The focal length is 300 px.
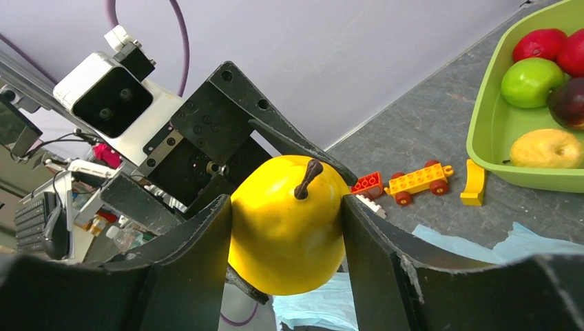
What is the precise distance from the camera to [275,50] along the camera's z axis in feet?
2.277

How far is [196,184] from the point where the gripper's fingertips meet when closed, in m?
0.097

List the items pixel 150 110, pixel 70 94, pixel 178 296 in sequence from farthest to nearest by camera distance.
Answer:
pixel 150 110 → pixel 70 94 → pixel 178 296

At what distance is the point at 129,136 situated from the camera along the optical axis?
205 millimetres

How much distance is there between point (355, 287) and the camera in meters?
0.117

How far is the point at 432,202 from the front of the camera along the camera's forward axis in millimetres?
516

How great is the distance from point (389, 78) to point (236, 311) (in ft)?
2.234

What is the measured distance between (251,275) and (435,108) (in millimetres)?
624

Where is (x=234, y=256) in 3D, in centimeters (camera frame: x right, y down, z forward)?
(-2.8, 4.4, 14.7)

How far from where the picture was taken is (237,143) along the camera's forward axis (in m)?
0.218

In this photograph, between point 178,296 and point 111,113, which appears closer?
point 178,296

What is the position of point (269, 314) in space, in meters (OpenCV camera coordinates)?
(-0.041, 0.291, 0.583)

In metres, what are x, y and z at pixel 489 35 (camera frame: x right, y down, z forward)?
(0.455, -0.299, 0.672)

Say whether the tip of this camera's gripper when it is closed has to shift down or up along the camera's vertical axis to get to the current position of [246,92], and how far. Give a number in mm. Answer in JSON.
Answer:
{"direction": "up", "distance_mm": 68}

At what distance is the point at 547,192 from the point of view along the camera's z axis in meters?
0.414

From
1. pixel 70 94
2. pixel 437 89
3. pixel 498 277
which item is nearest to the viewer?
pixel 498 277

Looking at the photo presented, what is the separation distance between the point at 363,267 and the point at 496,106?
535 mm

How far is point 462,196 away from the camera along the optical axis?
464 millimetres

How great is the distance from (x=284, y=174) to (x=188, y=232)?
5.3cm

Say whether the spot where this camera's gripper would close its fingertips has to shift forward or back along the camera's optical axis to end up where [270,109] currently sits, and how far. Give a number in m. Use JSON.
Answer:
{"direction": "forward", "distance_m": 0.052}

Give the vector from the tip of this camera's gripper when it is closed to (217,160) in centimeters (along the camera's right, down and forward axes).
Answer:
(-5.2, -2.2, 6.7)

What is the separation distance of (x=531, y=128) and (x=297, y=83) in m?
0.486

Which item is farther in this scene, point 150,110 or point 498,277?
point 150,110

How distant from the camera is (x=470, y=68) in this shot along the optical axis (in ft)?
2.118

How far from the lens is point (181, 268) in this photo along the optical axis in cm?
7.6

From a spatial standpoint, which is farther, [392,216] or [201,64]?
[201,64]

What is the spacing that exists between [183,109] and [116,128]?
44mm
